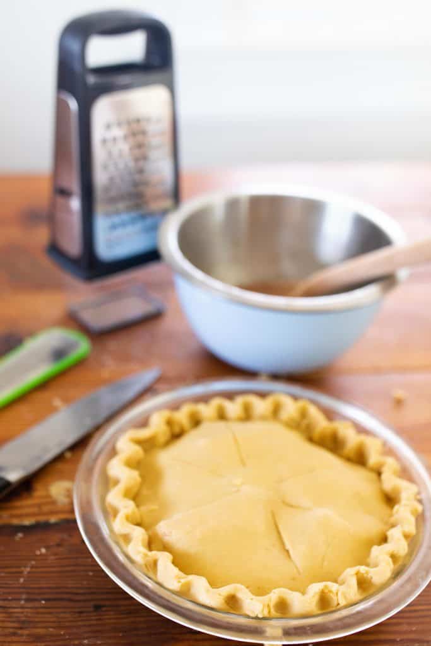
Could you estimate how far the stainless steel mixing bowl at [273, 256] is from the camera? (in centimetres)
116 cm

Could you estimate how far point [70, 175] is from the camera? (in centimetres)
113 cm

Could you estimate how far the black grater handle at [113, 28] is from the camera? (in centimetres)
109 cm

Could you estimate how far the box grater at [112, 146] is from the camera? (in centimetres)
113 cm

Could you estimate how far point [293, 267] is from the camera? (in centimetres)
116 cm

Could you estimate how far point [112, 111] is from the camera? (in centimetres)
112 cm

